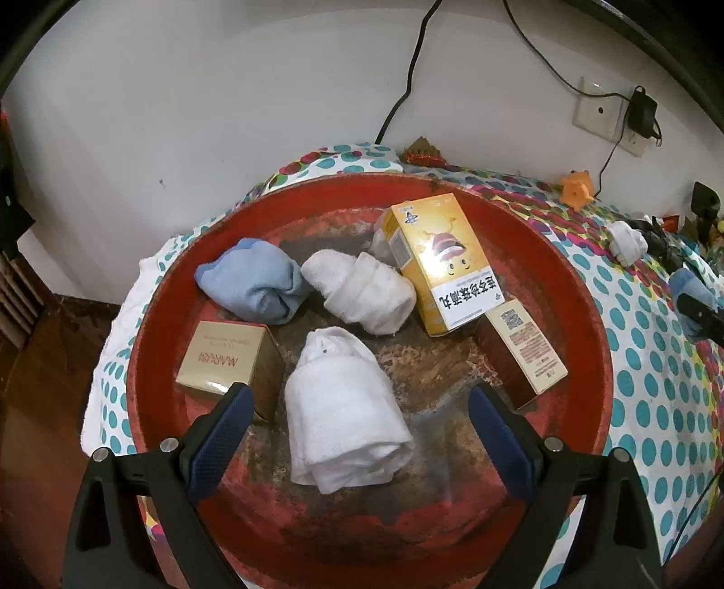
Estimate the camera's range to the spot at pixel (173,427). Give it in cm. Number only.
13.6
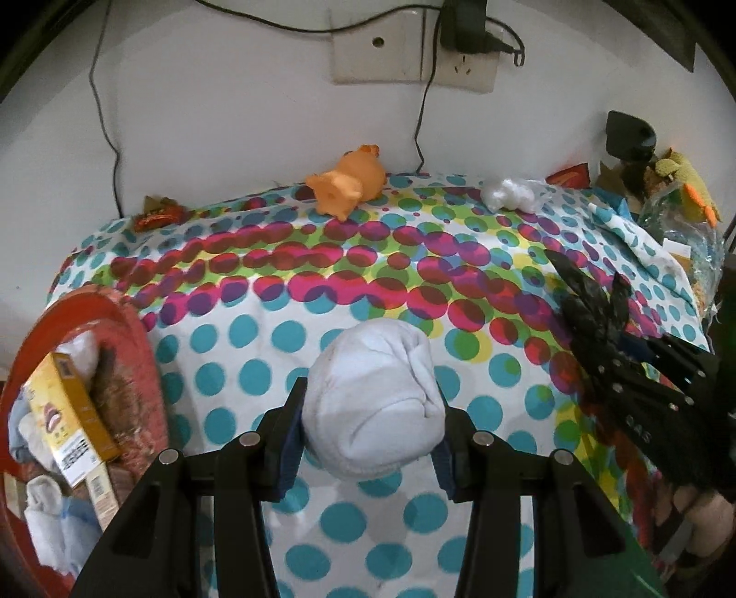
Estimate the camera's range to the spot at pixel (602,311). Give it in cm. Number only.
15.8
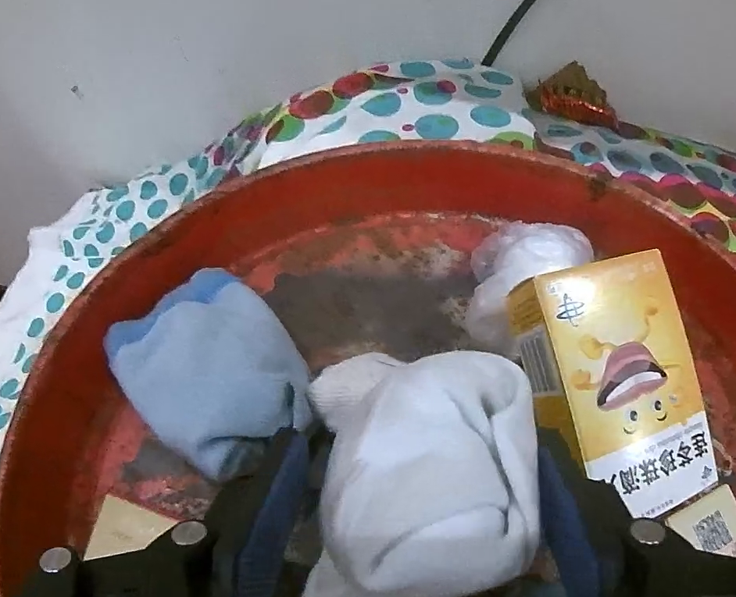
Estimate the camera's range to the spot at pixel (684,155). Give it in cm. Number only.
28.3
